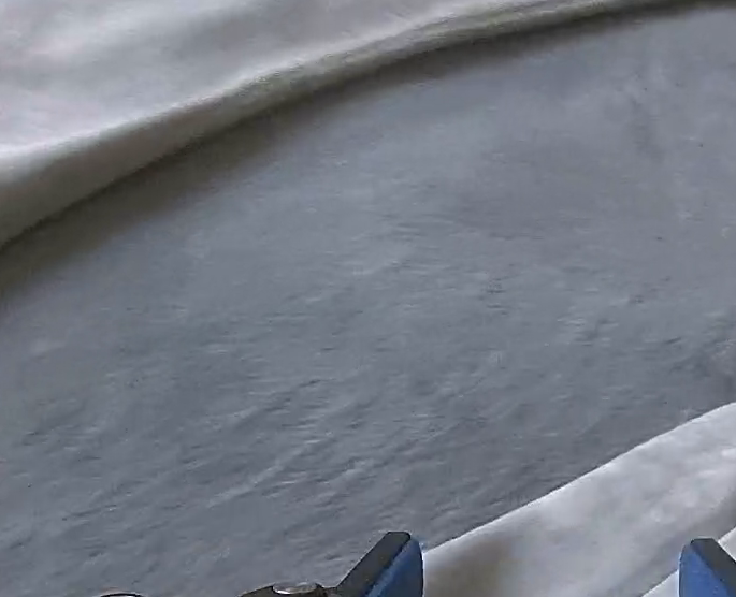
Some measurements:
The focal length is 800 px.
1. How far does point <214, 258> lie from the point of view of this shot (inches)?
9.2 inches.
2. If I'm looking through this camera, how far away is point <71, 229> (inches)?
9.5 inches.
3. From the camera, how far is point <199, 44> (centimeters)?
29.4 centimeters.
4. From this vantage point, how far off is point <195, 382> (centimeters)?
20.7 centimeters.
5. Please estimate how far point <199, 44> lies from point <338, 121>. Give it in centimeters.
7.0 centimeters.
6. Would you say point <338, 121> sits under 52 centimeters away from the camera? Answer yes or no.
Yes.
